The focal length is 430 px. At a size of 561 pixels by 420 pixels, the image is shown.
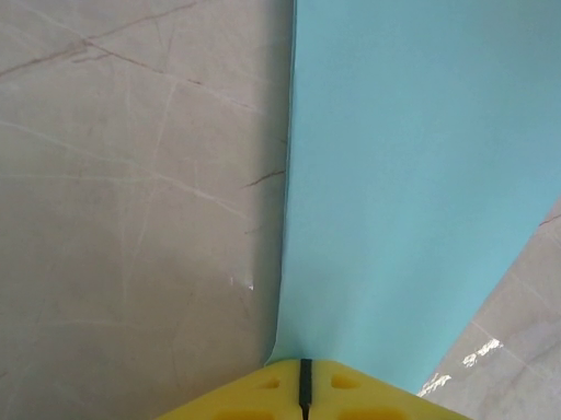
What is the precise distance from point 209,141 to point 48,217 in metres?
0.03

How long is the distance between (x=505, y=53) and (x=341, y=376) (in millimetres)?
95

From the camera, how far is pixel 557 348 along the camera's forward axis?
0.14m

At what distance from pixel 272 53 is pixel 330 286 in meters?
0.05

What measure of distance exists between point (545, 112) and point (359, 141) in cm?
7.1

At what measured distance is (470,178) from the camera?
11.2 centimetres

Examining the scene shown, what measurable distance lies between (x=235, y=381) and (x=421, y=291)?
0.05 metres

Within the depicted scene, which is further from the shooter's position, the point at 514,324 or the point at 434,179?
the point at 514,324

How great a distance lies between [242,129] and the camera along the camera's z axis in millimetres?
82

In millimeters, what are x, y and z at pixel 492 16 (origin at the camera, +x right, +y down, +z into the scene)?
(55, -50, 110)

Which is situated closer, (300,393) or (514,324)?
(300,393)

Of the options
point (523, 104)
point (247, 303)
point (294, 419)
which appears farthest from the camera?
point (523, 104)

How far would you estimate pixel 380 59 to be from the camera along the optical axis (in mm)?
94

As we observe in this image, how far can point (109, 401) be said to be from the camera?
0.07 meters

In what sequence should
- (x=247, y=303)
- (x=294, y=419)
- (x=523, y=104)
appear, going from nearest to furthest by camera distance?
(x=294, y=419)
(x=247, y=303)
(x=523, y=104)

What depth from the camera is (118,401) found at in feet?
0.25

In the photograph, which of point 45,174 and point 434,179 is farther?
point 434,179

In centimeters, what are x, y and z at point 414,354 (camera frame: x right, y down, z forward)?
(3.5, 3.8, 10.9)

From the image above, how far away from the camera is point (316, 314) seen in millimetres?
93

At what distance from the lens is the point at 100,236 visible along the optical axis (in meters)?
0.07

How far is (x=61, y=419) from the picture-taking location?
72mm

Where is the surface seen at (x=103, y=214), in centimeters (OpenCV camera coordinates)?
(-2.9, 0.1, 7.2)

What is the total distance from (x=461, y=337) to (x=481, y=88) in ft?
0.23
